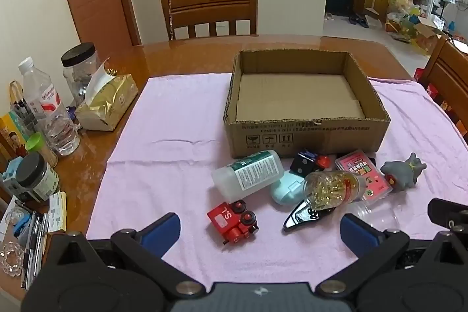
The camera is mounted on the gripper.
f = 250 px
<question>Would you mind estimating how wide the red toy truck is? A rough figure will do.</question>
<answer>around 0.05 m</answer>
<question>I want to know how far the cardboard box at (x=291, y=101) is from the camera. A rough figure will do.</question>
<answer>around 0.46 m</answer>
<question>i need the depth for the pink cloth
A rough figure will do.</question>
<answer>around 0.42 m</answer>
